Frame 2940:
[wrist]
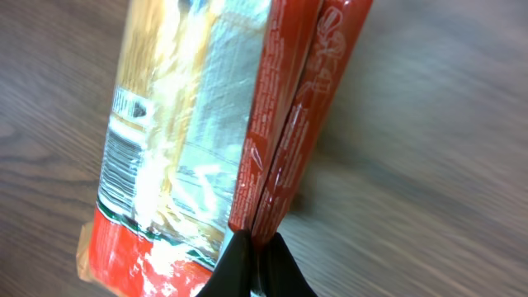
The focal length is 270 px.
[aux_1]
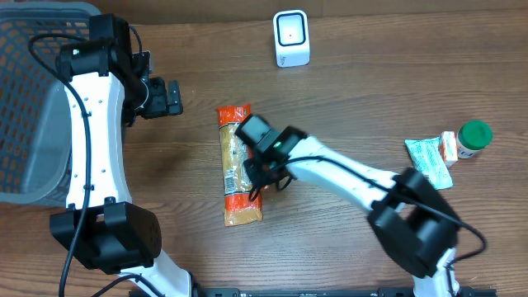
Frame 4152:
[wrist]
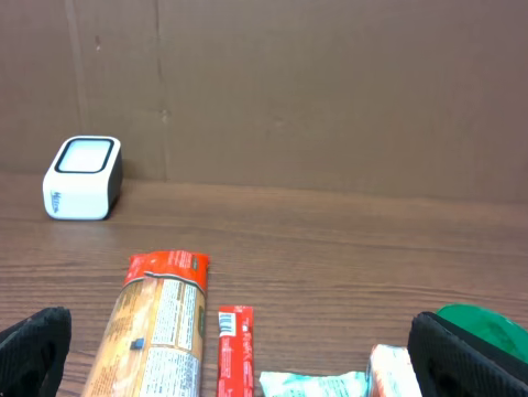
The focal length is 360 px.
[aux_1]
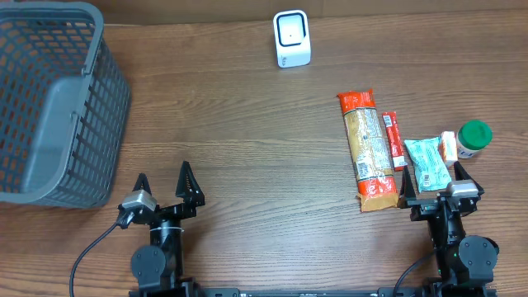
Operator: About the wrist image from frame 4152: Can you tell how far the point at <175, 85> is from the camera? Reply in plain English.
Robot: 22.4 inches.
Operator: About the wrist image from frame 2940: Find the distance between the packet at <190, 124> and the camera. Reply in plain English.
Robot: Around 4.0 inches.
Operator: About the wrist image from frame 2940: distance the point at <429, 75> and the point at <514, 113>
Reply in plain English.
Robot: Approximately 1.4 inches.
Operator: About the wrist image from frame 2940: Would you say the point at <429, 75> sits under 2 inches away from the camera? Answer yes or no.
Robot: No.
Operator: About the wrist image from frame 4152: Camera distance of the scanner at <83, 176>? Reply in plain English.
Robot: Looks like 18.9 inches.
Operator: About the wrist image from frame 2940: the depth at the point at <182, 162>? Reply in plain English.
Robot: Maybe 4.2 inches.
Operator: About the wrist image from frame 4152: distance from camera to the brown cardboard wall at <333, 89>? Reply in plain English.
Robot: 22.4 inches, roughly.
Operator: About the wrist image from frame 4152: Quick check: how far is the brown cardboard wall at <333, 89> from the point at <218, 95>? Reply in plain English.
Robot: I get 7.2 inches.
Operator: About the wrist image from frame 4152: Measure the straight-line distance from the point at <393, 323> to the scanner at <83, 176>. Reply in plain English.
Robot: It comes to 16.8 inches.
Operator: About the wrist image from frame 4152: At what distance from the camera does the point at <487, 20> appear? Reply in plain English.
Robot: Somewhere near 20.6 inches.
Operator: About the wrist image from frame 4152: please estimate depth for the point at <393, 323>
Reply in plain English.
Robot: 14.1 inches, roughly.
